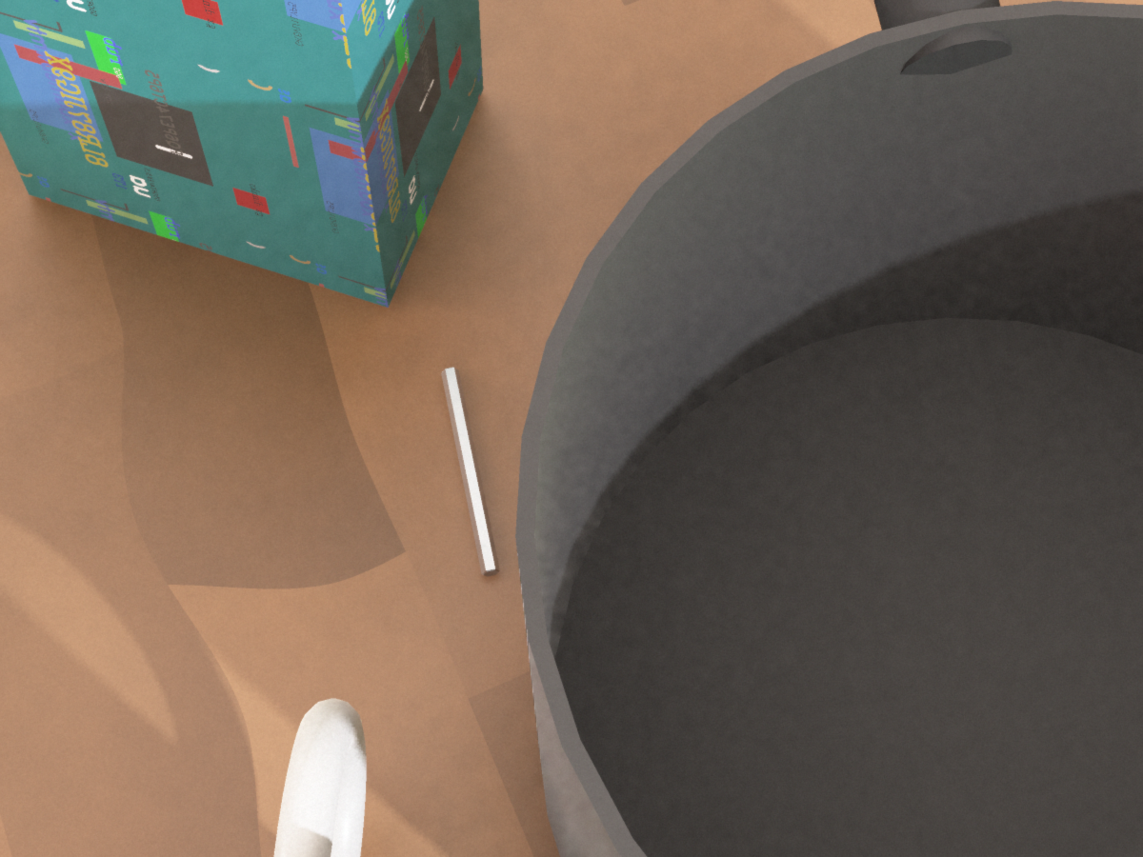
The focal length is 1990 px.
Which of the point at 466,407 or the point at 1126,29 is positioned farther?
the point at 466,407

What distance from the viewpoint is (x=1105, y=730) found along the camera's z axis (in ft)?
1.37

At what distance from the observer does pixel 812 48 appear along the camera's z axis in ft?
1.62

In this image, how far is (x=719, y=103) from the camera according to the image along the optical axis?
1.594 feet

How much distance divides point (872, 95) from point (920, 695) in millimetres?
130

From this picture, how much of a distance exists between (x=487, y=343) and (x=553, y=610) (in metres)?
0.08

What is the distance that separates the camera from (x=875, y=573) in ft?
1.41

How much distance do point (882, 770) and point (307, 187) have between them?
17.2 centimetres

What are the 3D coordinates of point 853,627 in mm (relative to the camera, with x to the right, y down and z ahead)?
(60, 43, 426)

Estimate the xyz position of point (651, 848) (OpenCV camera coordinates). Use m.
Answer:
(0.016, 0.086, 0.406)

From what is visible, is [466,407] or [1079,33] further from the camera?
[466,407]

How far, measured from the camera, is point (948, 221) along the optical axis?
41.8 centimetres

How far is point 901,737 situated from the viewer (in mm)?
416

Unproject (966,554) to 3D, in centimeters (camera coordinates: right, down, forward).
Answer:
(8.6, 2.7, 43.3)

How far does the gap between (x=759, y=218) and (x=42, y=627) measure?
0.580ft

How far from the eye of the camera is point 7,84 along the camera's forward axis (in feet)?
1.40

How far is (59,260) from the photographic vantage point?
1.527 feet

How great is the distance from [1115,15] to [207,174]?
0.632ft

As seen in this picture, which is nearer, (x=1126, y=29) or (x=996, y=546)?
(x=1126, y=29)

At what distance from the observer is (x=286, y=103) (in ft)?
1.29

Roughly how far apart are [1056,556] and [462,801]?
0.14 metres
